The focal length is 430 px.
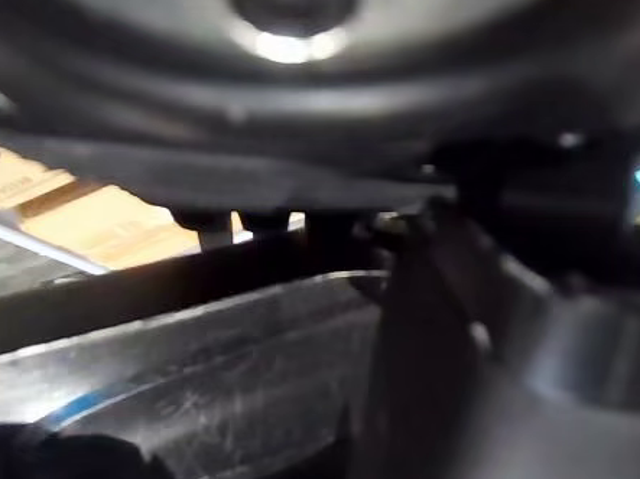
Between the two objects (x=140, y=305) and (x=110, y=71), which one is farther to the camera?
(x=140, y=305)

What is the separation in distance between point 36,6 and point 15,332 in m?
0.044

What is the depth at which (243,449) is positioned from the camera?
0.385 ft

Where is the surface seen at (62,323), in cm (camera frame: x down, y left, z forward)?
(1.3, 3.9, 6.3)

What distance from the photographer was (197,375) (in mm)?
86

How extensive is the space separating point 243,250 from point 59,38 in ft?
0.151

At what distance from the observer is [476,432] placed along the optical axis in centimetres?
4.4

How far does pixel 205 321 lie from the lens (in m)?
0.070

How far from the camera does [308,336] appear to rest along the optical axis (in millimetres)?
82

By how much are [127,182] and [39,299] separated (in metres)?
0.024

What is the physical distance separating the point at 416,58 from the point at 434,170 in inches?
0.56

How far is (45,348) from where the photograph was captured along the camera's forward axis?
0.194 ft

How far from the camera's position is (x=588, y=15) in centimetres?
4.5

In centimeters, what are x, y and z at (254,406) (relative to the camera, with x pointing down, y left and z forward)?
(4.6, 1.8, 11.5)

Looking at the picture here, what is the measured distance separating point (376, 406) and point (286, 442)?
0.073 metres

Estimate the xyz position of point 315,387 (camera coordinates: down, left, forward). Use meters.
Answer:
(0.042, 0.001, 0.119)

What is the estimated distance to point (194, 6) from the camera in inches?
1.63

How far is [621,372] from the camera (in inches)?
1.59

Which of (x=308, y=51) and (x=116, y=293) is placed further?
(x=116, y=293)

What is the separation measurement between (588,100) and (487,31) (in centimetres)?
1.5

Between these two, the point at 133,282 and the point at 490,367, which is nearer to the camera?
the point at 490,367
